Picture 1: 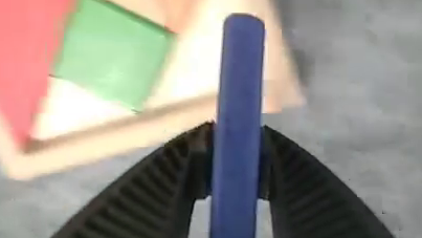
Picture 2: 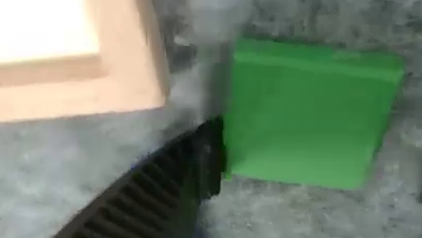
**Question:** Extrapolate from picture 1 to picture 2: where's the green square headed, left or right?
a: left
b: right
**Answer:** b

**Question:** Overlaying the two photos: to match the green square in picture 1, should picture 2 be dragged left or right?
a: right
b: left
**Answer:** b

